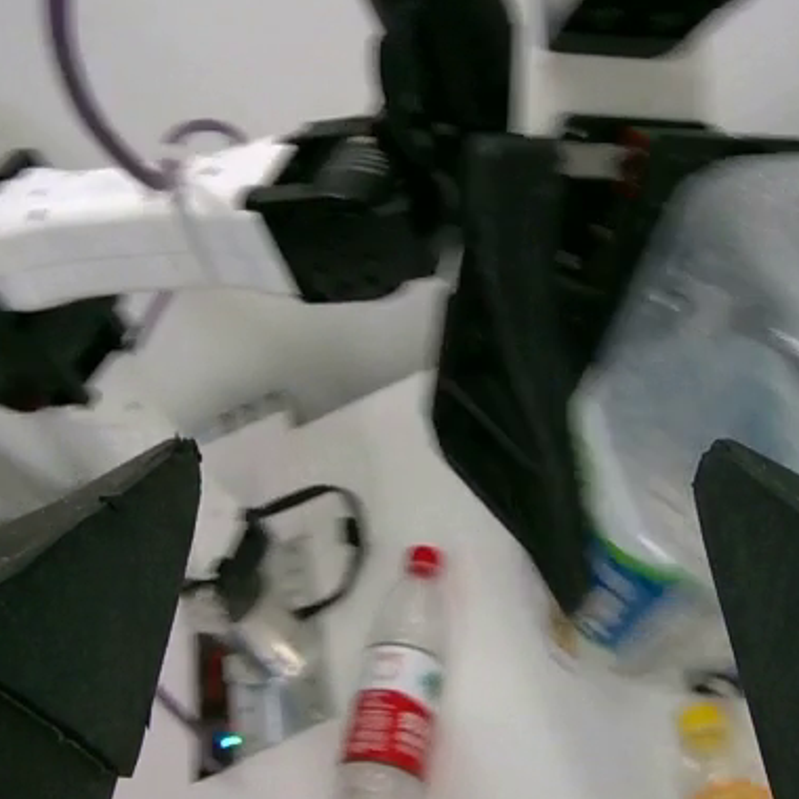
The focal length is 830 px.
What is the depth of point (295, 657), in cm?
70.7
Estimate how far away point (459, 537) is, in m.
0.764
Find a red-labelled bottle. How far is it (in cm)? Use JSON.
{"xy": [394, 711], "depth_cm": 60.1}
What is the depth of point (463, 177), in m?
0.207
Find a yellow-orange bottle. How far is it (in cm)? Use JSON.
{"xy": [726, 795], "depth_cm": 49.4}
